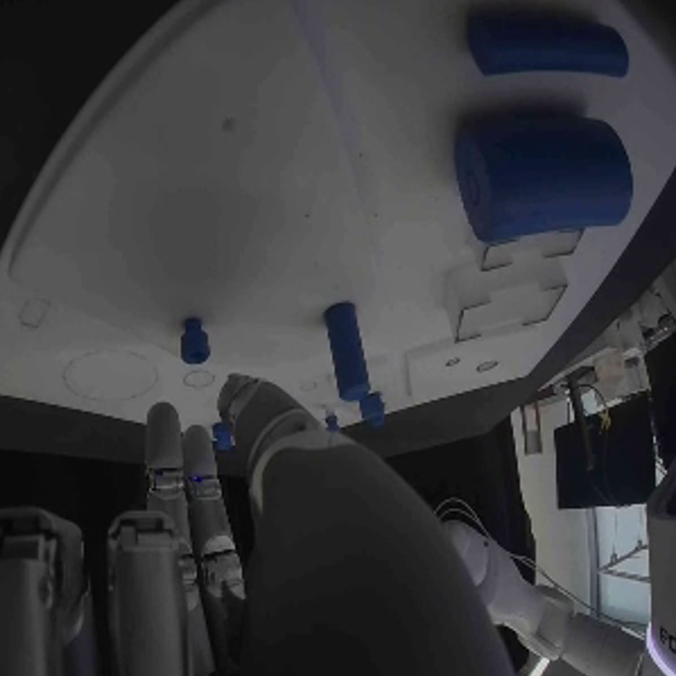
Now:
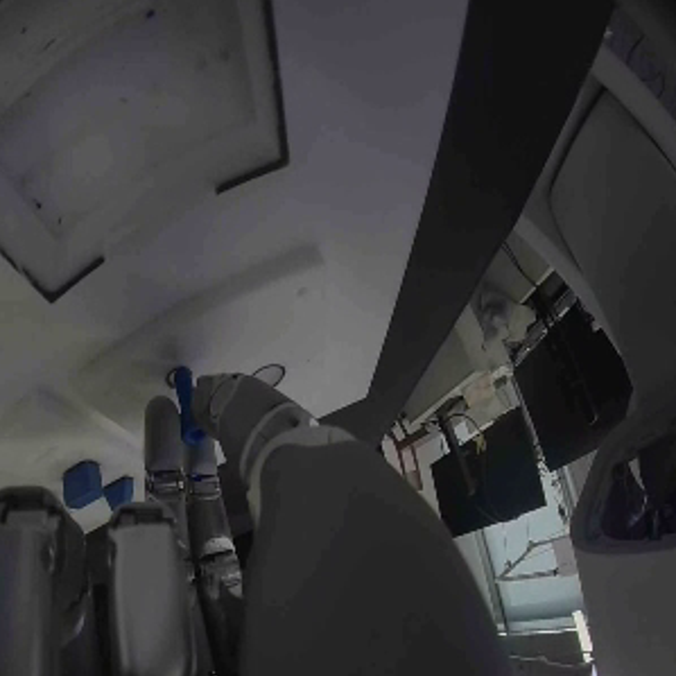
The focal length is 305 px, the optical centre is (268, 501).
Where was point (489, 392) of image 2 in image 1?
[619, 370]
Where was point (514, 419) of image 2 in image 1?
[641, 402]
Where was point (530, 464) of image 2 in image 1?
[649, 454]
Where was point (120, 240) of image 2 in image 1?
[485, 325]
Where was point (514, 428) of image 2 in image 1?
[640, 412]
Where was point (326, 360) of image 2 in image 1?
[516, 357]
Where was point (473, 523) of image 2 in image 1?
[586, 499]
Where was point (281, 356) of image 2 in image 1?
[498, 355]
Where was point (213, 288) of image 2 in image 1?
[490, 330]
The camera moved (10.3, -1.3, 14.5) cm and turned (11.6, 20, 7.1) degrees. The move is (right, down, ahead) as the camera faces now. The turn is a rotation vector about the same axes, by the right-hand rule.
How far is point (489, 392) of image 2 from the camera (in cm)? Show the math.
Same point in image 1: (619, 370)
Lens distortion: too large to triangulate
Depth ≈ 107.0 cm
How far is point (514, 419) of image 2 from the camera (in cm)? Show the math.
Same point in image 1: (641, 402)
Lens distortion: too large to triangulate
Depth ≈ 107.5 cm
